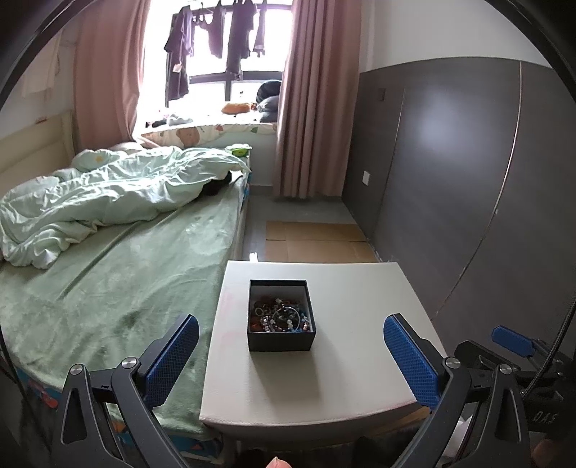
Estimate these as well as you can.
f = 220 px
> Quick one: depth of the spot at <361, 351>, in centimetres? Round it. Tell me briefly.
In camera coordinates, the spot at <361, 351> has a depth of 34 centimetres.
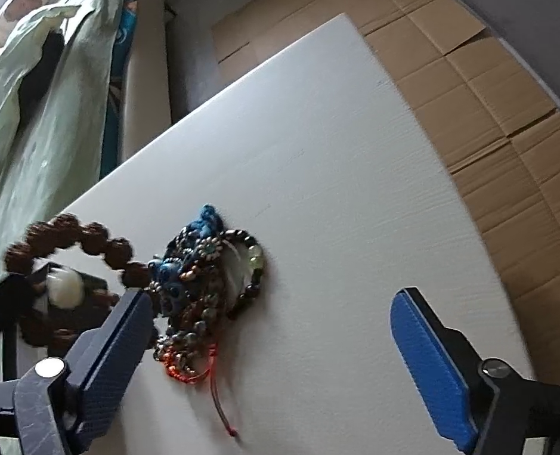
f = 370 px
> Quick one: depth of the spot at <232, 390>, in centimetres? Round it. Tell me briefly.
In camera coordinates, the spot at <232, 390> has a depth of 20 centimetres.
